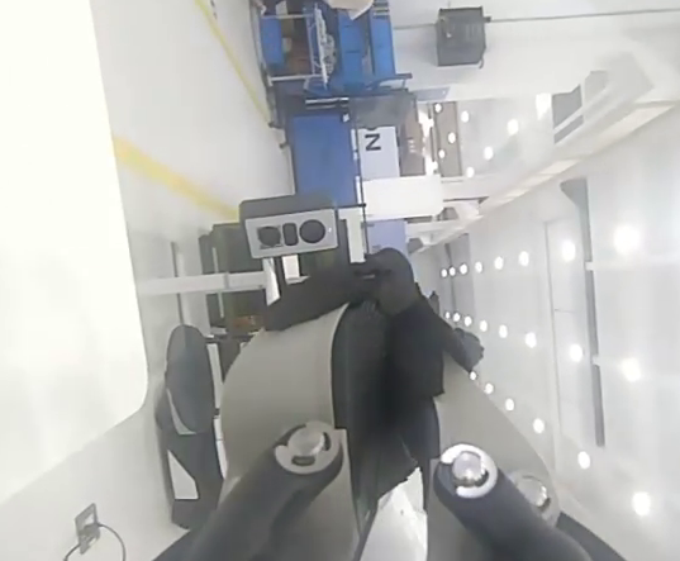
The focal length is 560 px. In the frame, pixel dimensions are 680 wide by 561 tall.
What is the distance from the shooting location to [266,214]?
0.39 meters

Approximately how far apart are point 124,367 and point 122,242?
148 mm

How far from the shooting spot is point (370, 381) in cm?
12.2

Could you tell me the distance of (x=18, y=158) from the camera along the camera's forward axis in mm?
523

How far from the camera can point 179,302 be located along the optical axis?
283.5 centimetres

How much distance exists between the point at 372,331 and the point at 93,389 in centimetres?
53.9

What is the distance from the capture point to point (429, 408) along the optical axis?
11.0 cm

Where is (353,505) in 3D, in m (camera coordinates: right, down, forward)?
(0.003, 0.039, 0.095)

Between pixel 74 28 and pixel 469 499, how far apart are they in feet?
2.31

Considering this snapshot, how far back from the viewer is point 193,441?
7.656ft

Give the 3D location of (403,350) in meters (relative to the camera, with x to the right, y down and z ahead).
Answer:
(0.015, 0.016, 0.126)

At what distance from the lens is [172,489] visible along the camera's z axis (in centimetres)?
242.3

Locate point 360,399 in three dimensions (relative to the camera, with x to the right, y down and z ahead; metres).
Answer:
(0.005, 0.025, 0.116)

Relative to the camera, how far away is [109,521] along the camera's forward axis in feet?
6.28

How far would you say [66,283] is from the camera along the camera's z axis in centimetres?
57.4
